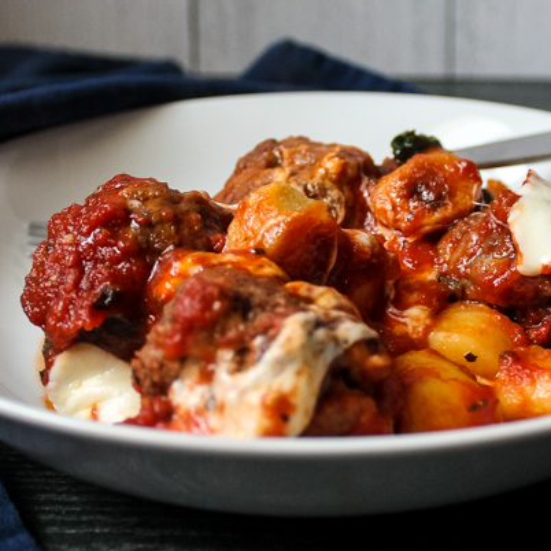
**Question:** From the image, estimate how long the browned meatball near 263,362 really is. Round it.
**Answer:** 5 centimeters.

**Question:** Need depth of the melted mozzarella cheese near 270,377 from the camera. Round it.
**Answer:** 30 centimeters.

